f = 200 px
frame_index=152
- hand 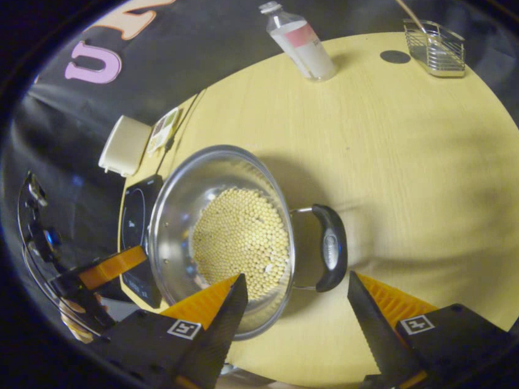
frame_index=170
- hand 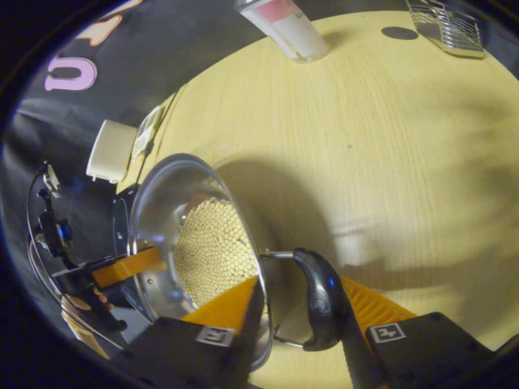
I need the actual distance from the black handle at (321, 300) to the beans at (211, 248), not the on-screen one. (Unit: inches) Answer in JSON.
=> {"result_in": 6.4}
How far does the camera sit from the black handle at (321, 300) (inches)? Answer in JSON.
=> {"result_in": 3.3}
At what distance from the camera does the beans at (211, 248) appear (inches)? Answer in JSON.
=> {"result_in": 8.7}
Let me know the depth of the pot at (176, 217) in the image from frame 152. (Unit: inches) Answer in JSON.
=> {"result_in": 12.4}
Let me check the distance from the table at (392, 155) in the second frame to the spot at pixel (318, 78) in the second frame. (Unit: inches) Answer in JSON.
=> {"result_in": 5.3}
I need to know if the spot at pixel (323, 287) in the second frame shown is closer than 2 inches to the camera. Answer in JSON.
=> {"result": false}
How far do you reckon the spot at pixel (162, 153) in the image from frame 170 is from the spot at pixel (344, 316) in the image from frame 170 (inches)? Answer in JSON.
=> {"result_in": 17.6}
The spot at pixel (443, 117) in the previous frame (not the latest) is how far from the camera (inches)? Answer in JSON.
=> {"result_in": 5.5}
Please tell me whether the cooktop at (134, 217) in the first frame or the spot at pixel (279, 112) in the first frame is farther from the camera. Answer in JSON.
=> {"result": "cooktop at (134, 217) in the first frame"}
